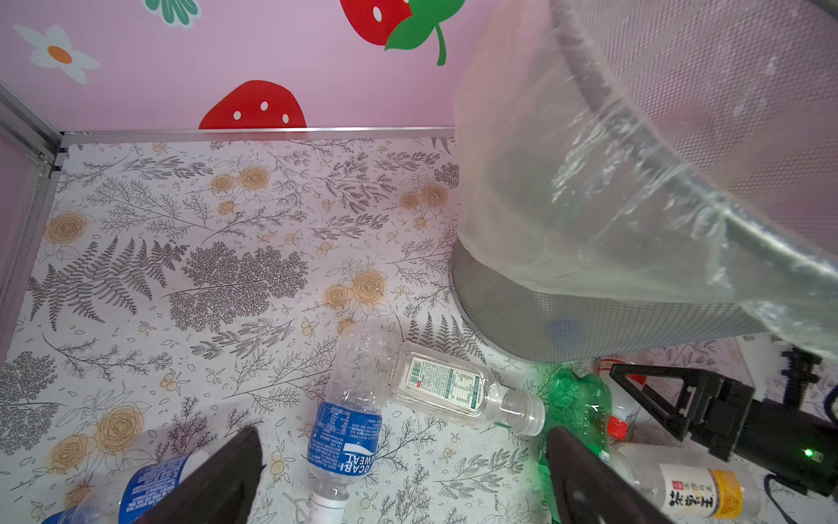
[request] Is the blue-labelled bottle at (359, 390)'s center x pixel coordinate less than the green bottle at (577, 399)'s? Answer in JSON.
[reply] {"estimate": "yes"}
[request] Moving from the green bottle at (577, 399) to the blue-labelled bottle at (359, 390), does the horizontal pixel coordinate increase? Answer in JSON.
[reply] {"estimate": "no"}
